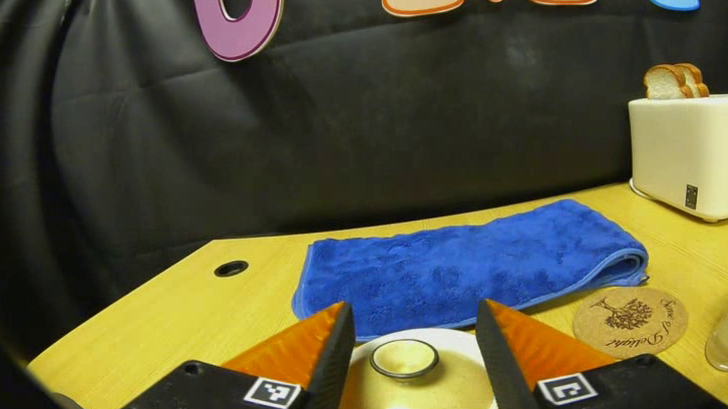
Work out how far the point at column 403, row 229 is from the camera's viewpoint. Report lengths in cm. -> 45.8 centimeters
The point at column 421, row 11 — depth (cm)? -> 35.8 centimeters
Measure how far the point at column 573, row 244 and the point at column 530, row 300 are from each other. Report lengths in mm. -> 80 millimeters
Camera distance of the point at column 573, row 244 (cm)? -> 23.7 centimeters
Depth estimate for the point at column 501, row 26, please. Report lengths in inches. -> 13.9 inches
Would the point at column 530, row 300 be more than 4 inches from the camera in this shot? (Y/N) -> Y
